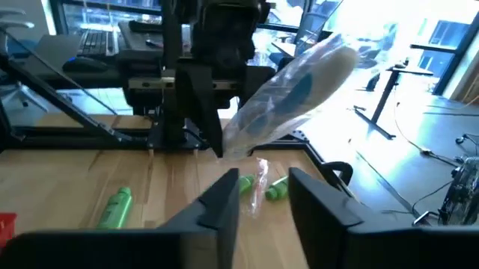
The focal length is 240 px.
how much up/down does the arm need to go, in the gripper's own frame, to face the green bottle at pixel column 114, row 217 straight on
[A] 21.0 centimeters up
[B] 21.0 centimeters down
B
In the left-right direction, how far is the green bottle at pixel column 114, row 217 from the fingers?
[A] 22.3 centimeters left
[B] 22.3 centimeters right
A
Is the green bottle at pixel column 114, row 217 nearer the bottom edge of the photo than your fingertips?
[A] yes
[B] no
A
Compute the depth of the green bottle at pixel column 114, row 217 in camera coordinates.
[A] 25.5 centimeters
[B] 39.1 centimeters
B
